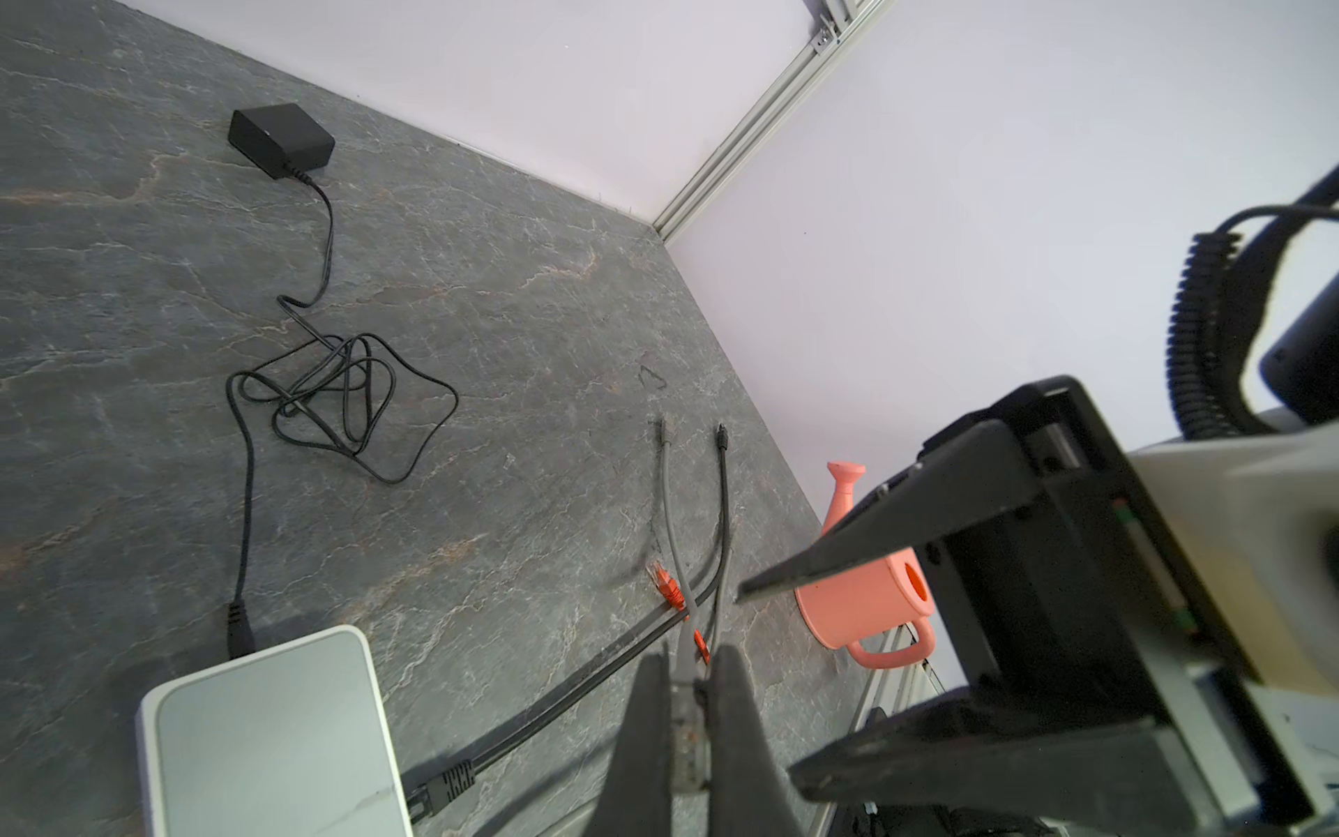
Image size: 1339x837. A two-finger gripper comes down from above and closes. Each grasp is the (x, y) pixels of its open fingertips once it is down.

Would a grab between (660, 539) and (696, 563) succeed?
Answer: No

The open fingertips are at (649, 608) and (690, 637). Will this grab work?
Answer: Yes

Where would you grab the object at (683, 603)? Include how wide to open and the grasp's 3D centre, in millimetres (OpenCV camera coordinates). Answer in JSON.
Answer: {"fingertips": [[651, 599], [700, 633]], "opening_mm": 56, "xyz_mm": [-1, 157, 386]}

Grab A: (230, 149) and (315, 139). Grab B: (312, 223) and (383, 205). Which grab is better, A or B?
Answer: A

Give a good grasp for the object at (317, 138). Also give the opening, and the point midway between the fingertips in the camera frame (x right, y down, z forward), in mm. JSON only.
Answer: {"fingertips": [[209, 118], [335, 182]], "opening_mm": 71, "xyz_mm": [-289, -174, 338]}

